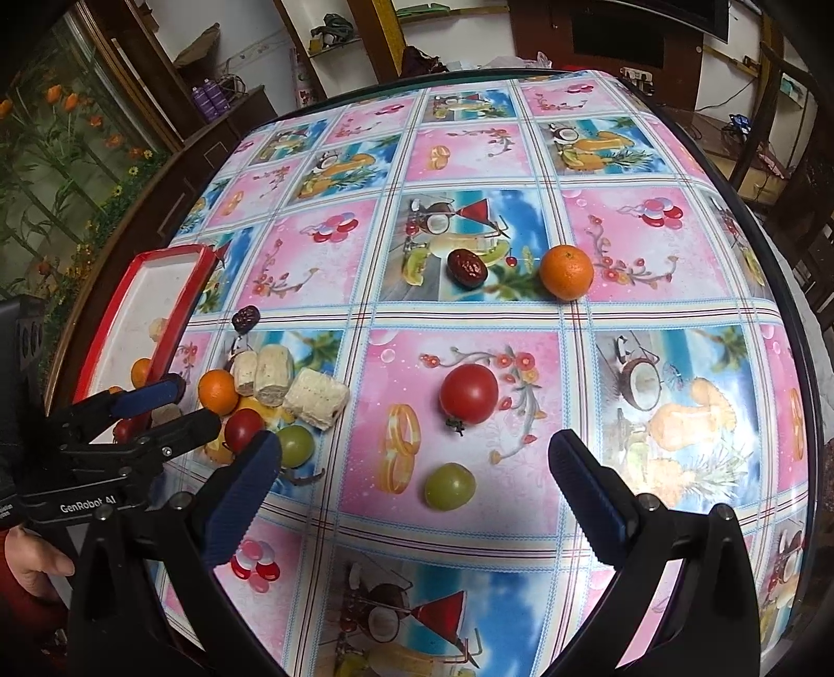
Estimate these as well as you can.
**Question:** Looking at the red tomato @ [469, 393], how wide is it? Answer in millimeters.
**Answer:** 31

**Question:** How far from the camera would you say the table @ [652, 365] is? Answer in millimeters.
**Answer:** 156

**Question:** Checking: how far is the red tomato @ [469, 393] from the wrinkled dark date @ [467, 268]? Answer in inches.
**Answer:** 3.4

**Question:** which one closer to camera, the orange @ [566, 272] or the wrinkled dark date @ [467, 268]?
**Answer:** orange

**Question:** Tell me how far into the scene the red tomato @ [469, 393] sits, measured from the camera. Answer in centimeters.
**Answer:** 15.7

